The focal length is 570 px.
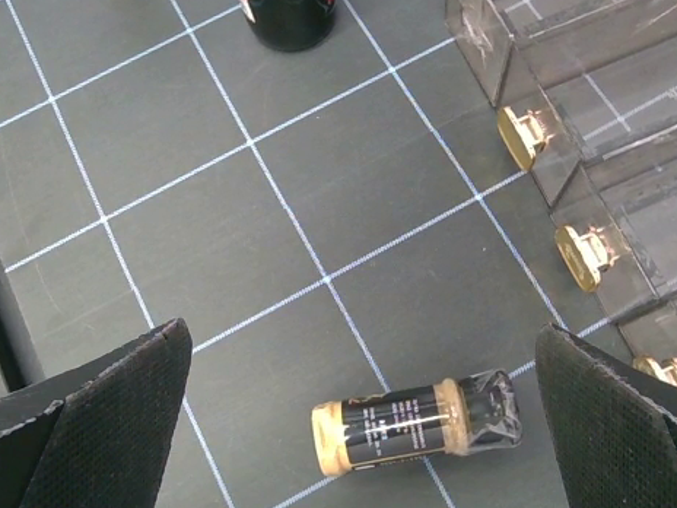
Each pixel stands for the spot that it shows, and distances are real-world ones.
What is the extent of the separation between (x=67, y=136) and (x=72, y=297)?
115 millimetres

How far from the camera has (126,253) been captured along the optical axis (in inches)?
14.73

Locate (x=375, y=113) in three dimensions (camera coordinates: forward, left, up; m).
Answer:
(0.384, -0.025, 0.094)

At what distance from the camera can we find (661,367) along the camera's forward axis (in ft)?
0.913

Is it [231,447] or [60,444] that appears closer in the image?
[60,444]

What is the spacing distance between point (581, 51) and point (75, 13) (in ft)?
1.181

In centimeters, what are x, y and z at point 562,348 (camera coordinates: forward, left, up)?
(12.9, -5.2, -2.2)

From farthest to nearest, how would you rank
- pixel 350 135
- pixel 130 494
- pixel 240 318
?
pixel 350 135
pixel 240 318
pixel 130 494

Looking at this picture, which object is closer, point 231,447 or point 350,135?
point 231,447

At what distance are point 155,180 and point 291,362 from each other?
0.505 ft

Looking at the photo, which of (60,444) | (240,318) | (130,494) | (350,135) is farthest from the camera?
(350,135)

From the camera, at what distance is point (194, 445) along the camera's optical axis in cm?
33.3

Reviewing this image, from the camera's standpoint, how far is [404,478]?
12.36 inches

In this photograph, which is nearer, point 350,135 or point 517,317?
point 517,317

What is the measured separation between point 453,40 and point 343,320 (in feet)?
0.684

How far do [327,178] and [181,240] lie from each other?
0.101 meters

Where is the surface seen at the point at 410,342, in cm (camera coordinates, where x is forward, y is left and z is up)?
(33.6, -4.3, -5.2)

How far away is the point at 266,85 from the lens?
39.9cm

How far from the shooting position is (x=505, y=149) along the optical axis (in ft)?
1.198

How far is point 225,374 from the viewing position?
343 mm

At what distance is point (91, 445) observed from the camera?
100 mm

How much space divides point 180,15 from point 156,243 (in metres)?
0.174

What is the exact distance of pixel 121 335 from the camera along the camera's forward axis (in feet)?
1.176
